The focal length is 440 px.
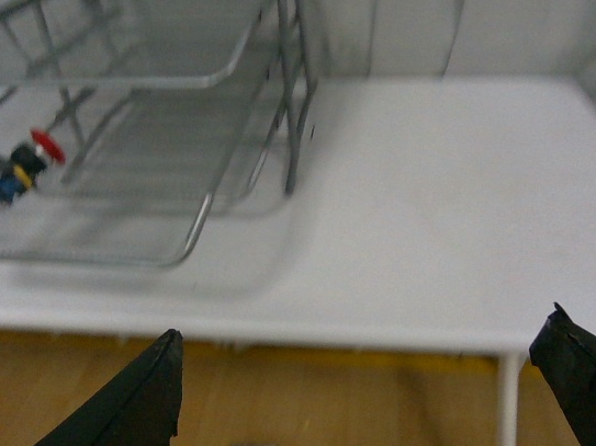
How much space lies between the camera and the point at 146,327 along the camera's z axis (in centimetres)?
39.4

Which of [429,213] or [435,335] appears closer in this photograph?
[435,335]

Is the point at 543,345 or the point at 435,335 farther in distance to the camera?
the point at 435,335

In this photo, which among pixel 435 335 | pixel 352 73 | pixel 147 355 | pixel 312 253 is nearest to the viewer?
pixel 147 355

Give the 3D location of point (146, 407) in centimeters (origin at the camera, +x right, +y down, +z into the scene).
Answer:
(-2.8, 3.4, 8.1)

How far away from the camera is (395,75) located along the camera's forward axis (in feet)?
2.28

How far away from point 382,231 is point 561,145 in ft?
0.93

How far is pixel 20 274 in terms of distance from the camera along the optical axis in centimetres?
45.4

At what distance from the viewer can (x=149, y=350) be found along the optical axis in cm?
9.0

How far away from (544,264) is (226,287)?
0.993ft

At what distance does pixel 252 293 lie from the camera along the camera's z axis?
0.41 meters

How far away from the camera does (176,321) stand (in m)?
0.39

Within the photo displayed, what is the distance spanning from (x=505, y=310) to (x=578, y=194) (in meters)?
0.20

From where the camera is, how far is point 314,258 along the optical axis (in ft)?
1.43

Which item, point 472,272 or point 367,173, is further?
point 367,173

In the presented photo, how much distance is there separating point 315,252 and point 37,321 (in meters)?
0.27

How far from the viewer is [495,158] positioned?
533 mm

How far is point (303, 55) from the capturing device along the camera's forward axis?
23.97 inches

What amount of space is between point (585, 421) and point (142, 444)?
0.09 metres

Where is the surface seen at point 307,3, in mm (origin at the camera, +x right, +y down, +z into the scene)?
(14, -311, 624)

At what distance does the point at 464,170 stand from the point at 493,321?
0.22m

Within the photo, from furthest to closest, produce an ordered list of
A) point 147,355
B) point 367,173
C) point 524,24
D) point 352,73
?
point 352,73
point 524,24
point 367,173
point 147,355

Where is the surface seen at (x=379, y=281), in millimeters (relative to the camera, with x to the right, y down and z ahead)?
(76, 55, 407)
